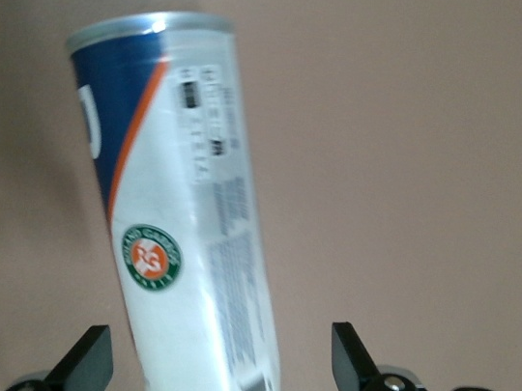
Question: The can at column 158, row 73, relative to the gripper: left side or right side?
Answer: left

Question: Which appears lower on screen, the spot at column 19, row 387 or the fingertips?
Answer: the spot at column 19, row 387

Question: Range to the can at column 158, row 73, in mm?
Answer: 136

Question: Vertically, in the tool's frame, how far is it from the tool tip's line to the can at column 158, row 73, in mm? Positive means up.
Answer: +106

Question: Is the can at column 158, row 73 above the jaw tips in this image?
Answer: yes

